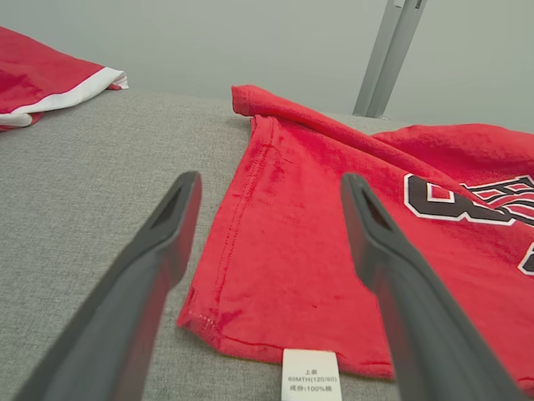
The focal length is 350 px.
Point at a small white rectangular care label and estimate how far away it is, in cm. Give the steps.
Pixel: (311, 382)
Opposite edges: (282, 377), (339, 379)
Apparent size = √((339 − 282)² + (379 − 377)²) = 57 px
Physical size ≈ 2.6 cm
Distance = focal length × physical size ÷ apparent size = 350 × 2.6 ÷ 57 = 16.0 cm
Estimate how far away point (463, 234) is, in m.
0.259
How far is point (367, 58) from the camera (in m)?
0.703
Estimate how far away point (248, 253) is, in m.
0.222
